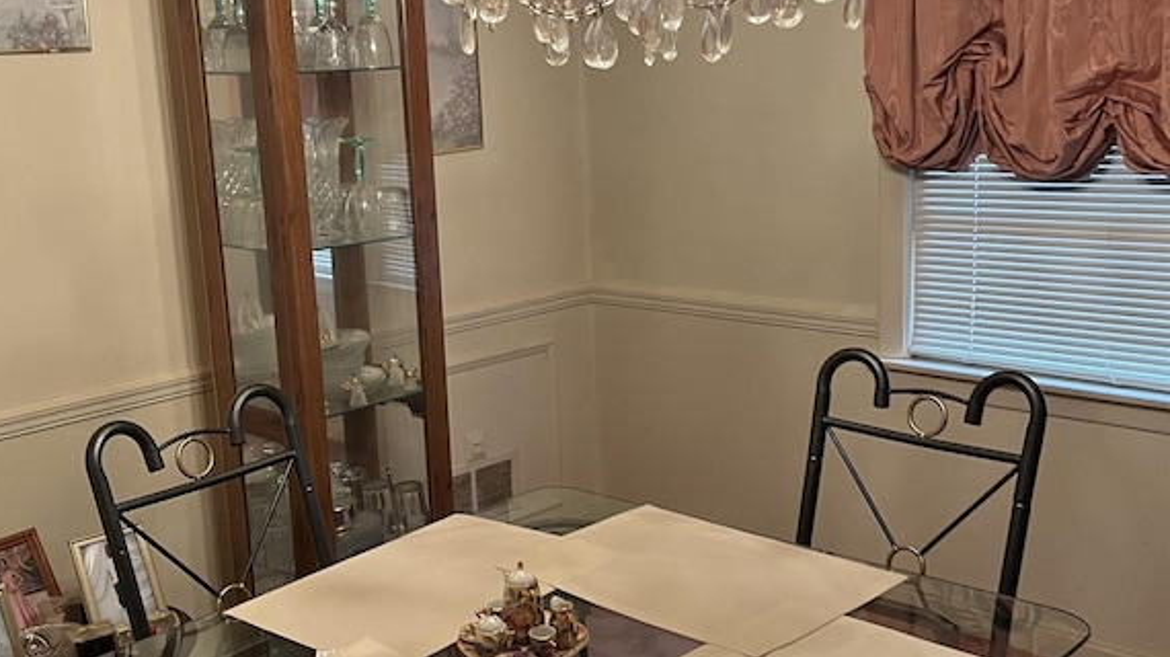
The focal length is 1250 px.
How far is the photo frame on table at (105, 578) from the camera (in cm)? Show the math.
Edge pixels: (100, 534), (121, 626)
Physical size ≈ 20.7 cm
Apparent size = √((121 - 100)² + (626 - 534)²) = 94 px
Depth = focal length × physical size / apparent size = 1250 × 20.7 / 94 = 275.3 cm
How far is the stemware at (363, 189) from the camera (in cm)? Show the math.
Edge pixels: (358, 137), (361, 241)
Physical size ≈ 24.2 cm
Apparent size = √((361 - 358)² + (241 - 137)²) = 104 px
Depth = focal length × physical size / apparent size = 1250 × 24.2 / 104 = 290.9 cm
